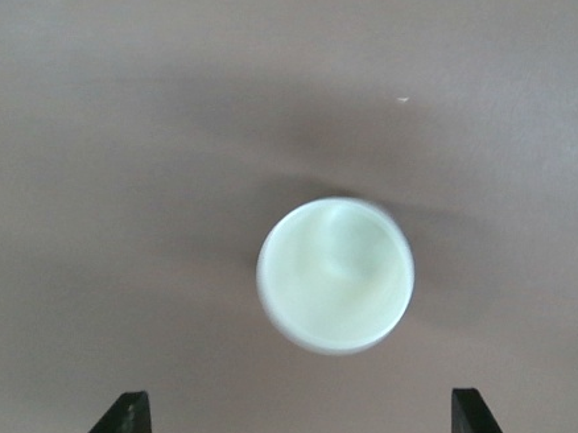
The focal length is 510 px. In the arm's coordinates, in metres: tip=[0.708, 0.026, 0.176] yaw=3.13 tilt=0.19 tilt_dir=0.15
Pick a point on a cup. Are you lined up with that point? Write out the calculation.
Cup: pixel (334, 272)
Where the gripper would land: (364, 265)
Error right in the image ~ -0.018 m
Error up in the image ~ -0.004 m
Image right, in the arm's axes = (cos(yaw), sin(yaw)) = (cos(3.13), sin(3.13)) = (-1.000, 0.012)
Image up, in the arm's axes = (-sin(yaw), cos(yaw)) = (-0.012, -1.000)
Move = error right * image right + error up * image up = -0.018 * (-1.000, 0.012) + (-0.004) * (-0.012, -1.000) = (0.018, 0.004) m
New position = tip + move = (0.708, 0.026) + (0.018, 0.004) = (0.726, 0.030) m
Length of the move = sqrt(0.018**2 + 0.004**2) = 0.018 m
Lined up (within 0.02 m)? 0.018 < 0.02, so yes
